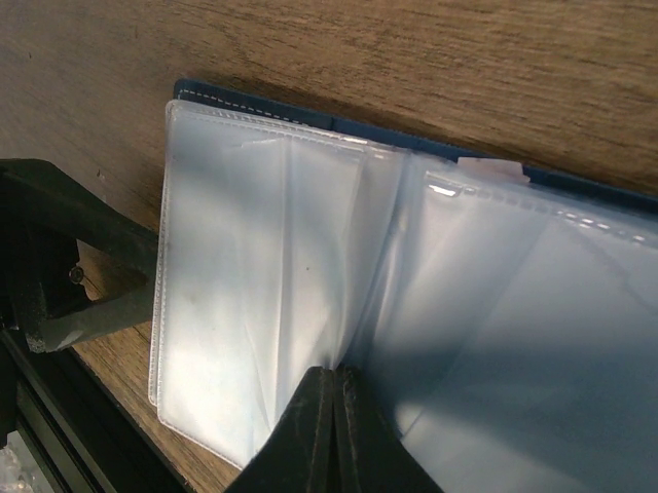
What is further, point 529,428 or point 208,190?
point 208,190

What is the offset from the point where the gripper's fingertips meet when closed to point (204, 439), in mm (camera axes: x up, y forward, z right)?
(-26, 30, -40)

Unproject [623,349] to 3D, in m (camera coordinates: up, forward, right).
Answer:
(-0.016, 0.063, 0.047)

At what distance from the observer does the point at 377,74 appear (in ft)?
0.281

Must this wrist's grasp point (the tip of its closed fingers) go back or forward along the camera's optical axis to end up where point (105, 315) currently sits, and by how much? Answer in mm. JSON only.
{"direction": "forward", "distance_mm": 31}

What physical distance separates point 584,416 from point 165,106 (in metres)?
0.136

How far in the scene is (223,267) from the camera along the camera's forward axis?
108 mm

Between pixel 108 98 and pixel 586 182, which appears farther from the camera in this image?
pixel 108 98

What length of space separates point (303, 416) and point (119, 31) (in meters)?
0.144

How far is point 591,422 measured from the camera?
6.7 cm

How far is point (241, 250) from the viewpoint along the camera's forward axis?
0.341 feet

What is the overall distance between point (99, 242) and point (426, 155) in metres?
0.098

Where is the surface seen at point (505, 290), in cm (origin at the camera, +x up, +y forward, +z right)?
(-0.8, 7.1, 3.2)

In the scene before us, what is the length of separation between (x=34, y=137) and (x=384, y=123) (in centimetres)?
18.6

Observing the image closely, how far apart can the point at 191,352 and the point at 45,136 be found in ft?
0.450

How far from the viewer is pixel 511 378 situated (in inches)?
2.86

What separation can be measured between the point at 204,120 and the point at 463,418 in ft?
0.308

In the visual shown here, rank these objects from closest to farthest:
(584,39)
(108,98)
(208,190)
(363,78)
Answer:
1. (584,39)
2. (363,78)
3. (208,190)
4. (108,98)

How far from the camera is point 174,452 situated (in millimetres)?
152

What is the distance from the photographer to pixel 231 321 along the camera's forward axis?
0.109 m

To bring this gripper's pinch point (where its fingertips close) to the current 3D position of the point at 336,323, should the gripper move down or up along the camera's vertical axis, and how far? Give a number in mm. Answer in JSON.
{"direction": "up", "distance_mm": 17}

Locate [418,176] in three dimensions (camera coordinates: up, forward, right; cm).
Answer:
(1.3, 7.7, 1.8)

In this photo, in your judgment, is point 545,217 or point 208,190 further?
point 208,190

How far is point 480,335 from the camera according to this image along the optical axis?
74 mm

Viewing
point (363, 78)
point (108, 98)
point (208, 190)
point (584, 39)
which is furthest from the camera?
point (108, 98)

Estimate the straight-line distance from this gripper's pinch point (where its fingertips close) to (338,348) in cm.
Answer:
1.2

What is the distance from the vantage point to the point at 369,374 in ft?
0.290
